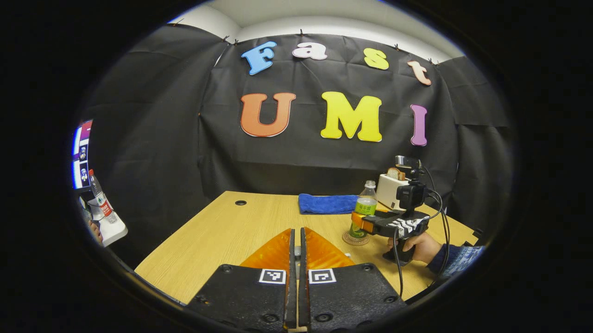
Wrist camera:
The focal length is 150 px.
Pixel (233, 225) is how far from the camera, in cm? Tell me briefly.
Pixel (233, 225) appears at a camera distance of 44 cm.

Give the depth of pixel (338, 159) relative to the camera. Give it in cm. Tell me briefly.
In this image, the depth of pixel (338, 159) is roughly 73 cm.

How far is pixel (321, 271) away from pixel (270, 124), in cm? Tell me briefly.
The vector from pixel (321, 271) to pixel (270, 124) has a length of 78 cm.

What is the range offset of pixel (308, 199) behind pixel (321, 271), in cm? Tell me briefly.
With pixel (321, 271) set to zero depth, pixel (308, 199) sits at 60 cm.

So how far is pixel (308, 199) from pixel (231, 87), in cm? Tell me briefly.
The 3D distance between pixel (308, 199) and pixel (231, 87) comes to 88 cm.

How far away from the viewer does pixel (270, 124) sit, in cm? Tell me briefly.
Pixel (270, 124) sits 75 cm from the camera.

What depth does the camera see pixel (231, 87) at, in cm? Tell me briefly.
The camera is separated from pixel (231, 87) by 73 cm.

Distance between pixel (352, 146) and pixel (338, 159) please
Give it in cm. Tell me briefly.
From pixel (352, 146) to pixel (338, 159) it is 11 cm.

